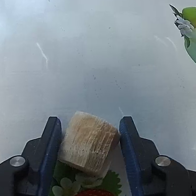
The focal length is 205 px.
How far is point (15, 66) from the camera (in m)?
0.15
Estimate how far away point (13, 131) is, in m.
0.12
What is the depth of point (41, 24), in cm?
17.2
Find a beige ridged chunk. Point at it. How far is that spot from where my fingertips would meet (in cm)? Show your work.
Where the fingertips would meet: at (89, 123), depth: about 13.1 cm
Beige ridged chunk: at (88, 144), depth: about 10.1 cm
Ahead = object depth - fingertip depth = 10.1 - 13.1 = -3.0 cm
Right of the fingertips: about 0.0 cm
Down from the fingertips: about 0.4 cm
Straight-line distance = sqrt(ahead^2 + right^2 + down^2) = sqrt((-3.0)^2 + 0.0^2 + 0.4^2) = 3.0 cm
